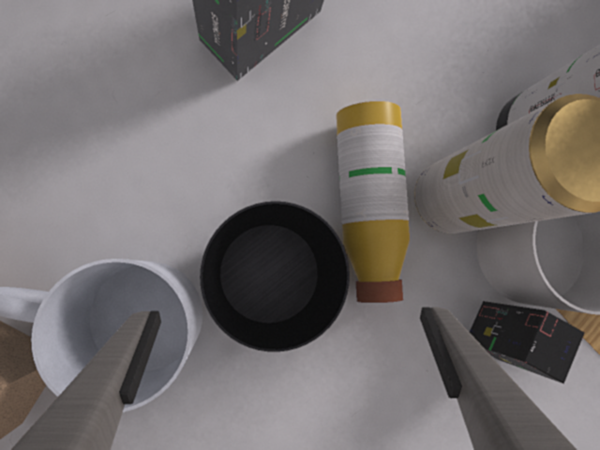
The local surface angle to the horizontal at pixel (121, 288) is 0 degrees.
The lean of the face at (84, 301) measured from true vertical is 1 degree.
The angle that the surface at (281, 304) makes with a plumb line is 90 degrees.
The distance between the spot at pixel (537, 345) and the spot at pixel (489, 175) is 4.2 in.
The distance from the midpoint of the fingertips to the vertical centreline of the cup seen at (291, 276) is 0.4 in.
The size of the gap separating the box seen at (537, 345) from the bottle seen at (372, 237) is 2.5 in.
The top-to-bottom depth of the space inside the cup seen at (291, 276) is 2.1 in.
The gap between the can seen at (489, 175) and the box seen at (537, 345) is 2.1 in.
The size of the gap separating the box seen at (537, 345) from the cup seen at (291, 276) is 4.2 in.
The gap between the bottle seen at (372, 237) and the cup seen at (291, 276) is 0.6 in.
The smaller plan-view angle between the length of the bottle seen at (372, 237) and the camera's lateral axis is 87 degrees.
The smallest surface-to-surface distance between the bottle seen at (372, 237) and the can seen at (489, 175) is 0.5 in.
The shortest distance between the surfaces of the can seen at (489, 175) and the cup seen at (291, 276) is 2.9 in.
